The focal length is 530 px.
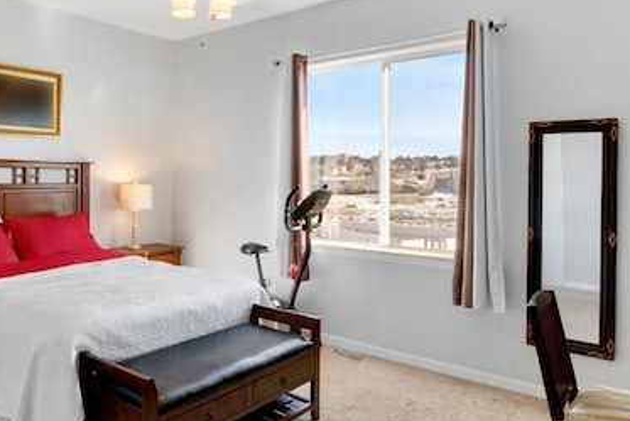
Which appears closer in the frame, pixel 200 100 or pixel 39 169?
pixel 39 169

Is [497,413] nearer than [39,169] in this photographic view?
Yes

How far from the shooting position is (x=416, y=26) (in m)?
3.95

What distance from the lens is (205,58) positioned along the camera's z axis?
17.0ft

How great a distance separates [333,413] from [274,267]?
5.88 ft

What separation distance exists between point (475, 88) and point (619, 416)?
218 centimetres

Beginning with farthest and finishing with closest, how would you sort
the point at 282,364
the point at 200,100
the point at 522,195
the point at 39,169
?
the point at 200,100, the point at 39,169, the point at 522,195, the point at 282,364

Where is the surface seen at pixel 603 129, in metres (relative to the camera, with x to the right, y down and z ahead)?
(1.63, -0.48, 3.33)

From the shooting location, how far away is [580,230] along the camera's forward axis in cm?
343

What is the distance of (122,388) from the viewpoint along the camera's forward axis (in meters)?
2.20

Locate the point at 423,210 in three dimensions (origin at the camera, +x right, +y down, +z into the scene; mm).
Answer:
(785, -10, 4176)

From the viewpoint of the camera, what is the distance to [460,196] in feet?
12.3

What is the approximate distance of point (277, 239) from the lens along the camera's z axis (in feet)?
15.2

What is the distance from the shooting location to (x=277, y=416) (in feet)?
9.49

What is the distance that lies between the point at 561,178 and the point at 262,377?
2162mm

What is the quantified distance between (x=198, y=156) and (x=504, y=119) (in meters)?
2.90

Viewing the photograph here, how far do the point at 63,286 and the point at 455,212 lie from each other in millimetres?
2724

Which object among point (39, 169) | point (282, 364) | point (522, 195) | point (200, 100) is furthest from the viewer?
point (200, 100)

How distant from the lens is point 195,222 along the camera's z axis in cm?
535

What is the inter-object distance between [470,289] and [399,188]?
0.96 metres

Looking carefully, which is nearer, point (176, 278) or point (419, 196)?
point (176, 278)

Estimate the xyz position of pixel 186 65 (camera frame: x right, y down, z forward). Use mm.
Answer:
(-1348, -1521, 5349)

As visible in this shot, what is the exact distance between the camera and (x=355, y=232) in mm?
4522
